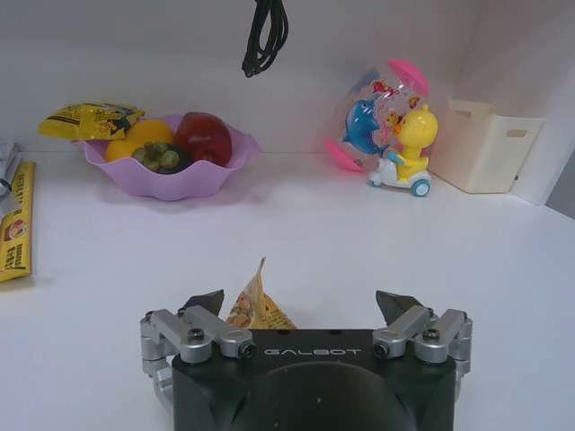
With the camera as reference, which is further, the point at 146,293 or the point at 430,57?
the point at 430,57

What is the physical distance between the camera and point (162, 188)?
1.244 feet

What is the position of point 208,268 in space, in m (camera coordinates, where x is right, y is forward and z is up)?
(-0.065, 0.308, -0.044)

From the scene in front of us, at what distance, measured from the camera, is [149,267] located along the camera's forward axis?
0.30m

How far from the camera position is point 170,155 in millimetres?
387

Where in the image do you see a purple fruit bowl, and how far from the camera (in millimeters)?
[173,185], 377 millimeters

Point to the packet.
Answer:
(256, 308)

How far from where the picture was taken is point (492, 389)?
233 mm

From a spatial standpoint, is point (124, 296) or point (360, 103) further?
point (360, 103)

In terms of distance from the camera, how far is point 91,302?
257 mm

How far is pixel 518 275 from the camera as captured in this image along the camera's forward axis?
36.2 centimetres

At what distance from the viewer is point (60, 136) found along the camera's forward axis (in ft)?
1.29

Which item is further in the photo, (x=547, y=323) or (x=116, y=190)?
(x=116, y=190)

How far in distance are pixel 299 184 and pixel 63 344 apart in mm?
348

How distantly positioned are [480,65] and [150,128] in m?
0.56

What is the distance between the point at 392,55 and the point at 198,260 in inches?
19.49

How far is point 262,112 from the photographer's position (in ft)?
1.88

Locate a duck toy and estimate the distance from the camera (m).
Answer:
[403, 153], 0.501 m

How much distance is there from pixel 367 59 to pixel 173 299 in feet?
1.67

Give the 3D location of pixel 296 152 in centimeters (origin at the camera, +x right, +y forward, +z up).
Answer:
(2.2, 62.5, 11.7)
